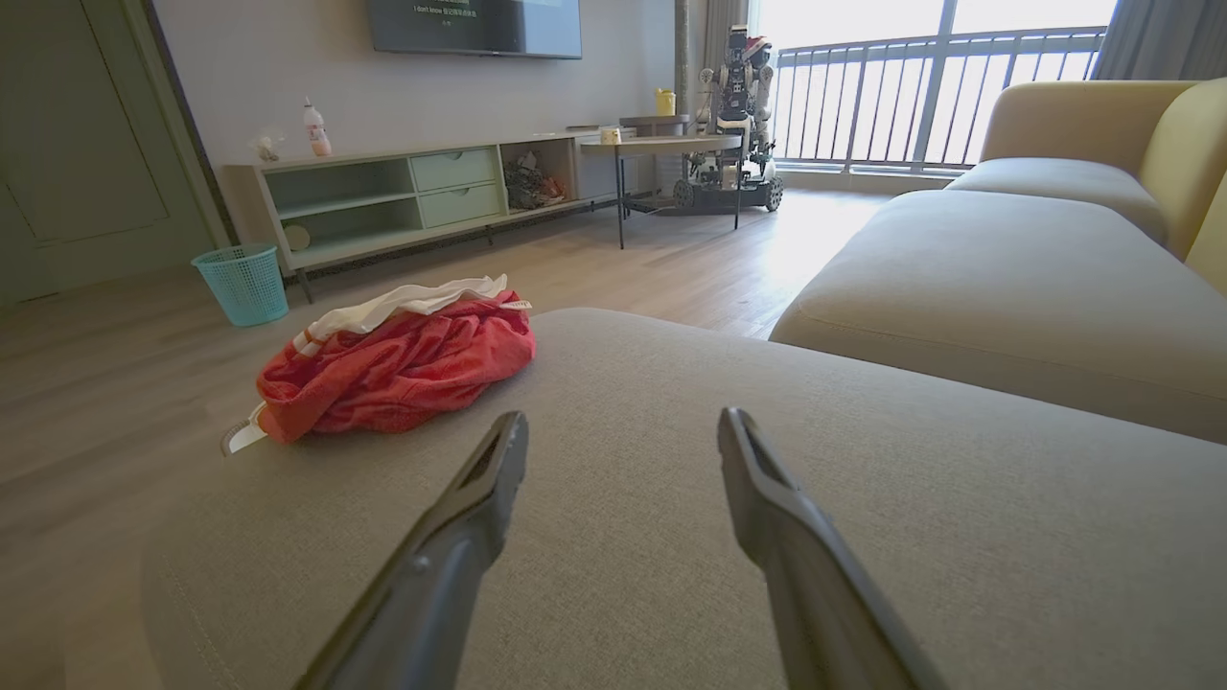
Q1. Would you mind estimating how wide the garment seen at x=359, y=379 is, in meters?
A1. The garment seen at x=359, y=379 is roughly 0.10 metres across.

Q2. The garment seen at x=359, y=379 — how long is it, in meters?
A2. The object referred to as the garment seen at x=359, y=379 is roughly 0.22 metres long.

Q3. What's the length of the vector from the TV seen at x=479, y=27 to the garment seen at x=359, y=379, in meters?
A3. The 3D distance between the TV seen at x=479, y=27 and the garment seen at x=359, y=379 comes to 2.65 metres.

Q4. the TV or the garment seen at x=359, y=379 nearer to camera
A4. Checking the TV against the garment seen at x=359, y=379, the one with less depth is the garment.

